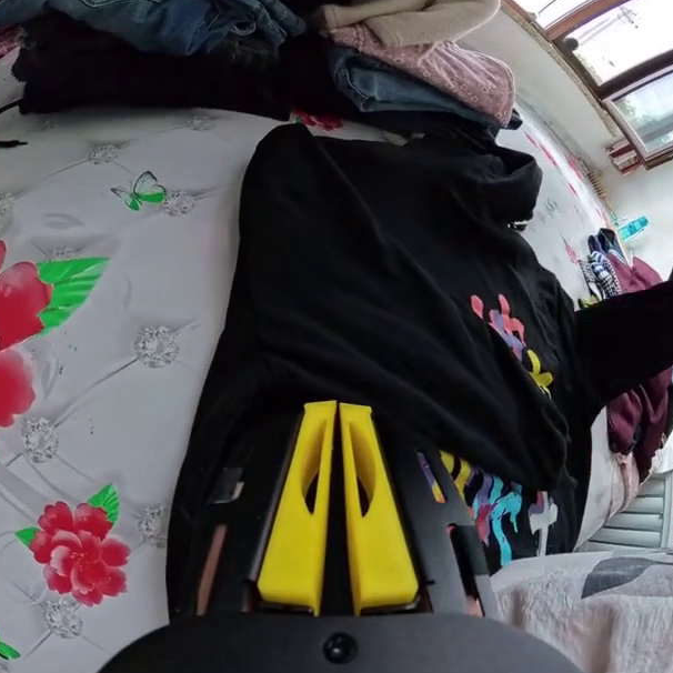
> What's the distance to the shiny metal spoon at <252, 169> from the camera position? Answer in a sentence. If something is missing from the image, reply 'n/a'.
n/a
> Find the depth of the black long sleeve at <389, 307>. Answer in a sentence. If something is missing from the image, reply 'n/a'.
The black long sleeve at <389, 307> sits 332 millimetres from the camera.
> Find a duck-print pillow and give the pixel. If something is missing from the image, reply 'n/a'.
n/a
